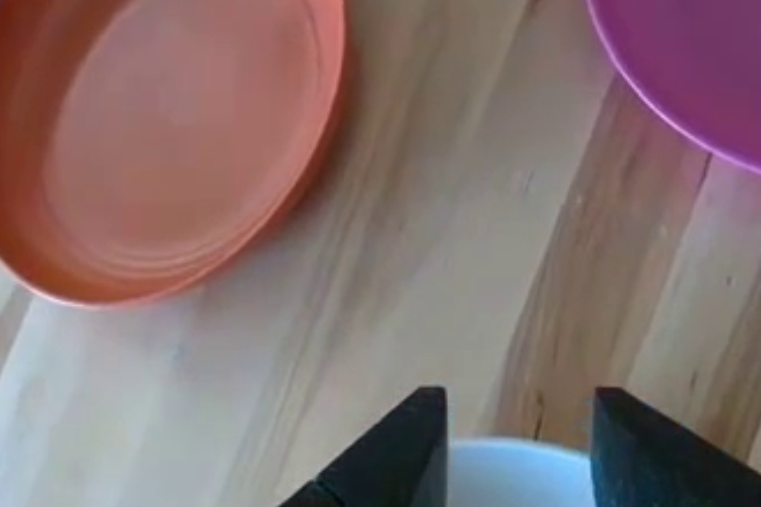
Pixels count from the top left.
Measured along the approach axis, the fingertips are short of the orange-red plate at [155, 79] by 10.2 inches.
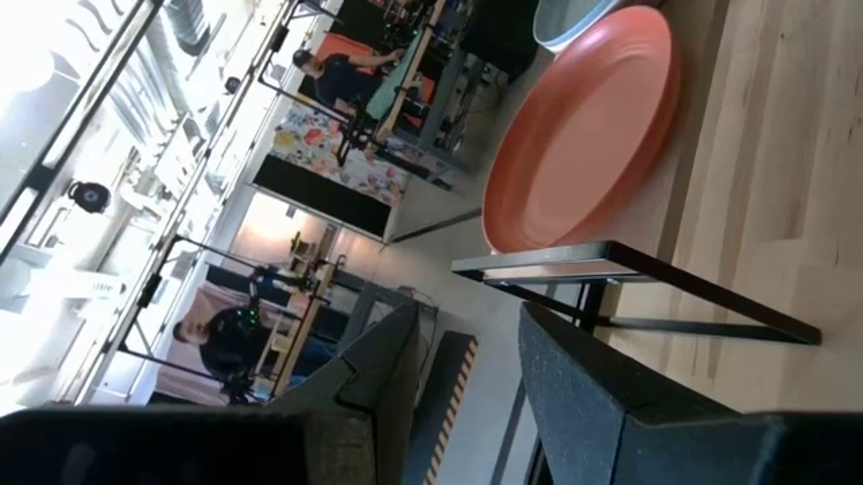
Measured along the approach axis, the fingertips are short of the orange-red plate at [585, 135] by 10.5 inches.
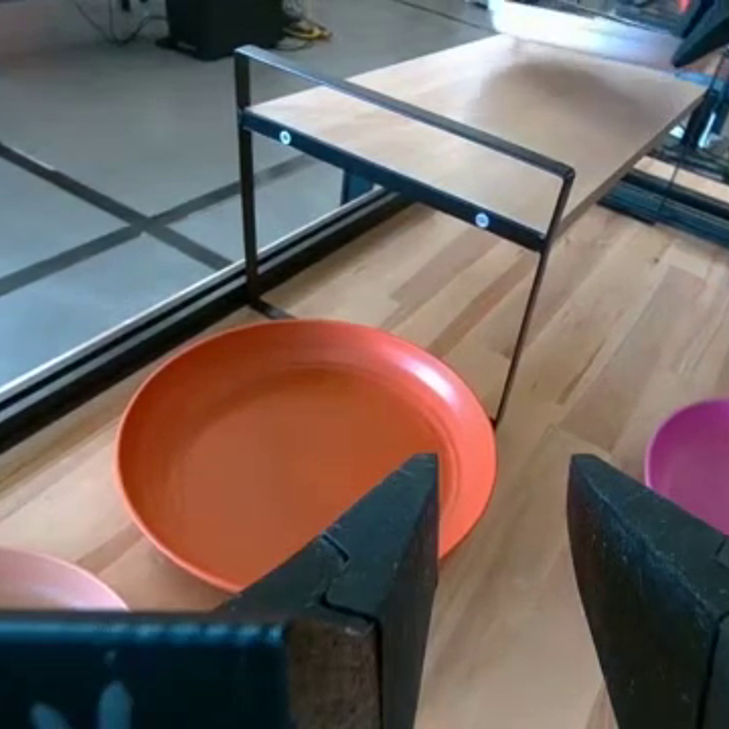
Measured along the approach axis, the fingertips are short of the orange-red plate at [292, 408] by 10.6 inches.
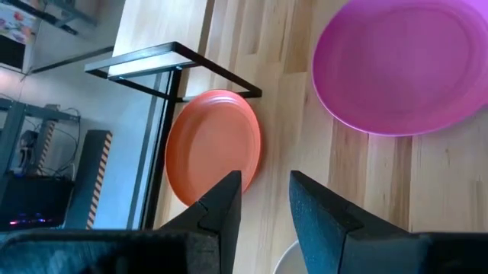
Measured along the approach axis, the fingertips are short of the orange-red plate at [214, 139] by 12.0 inches.
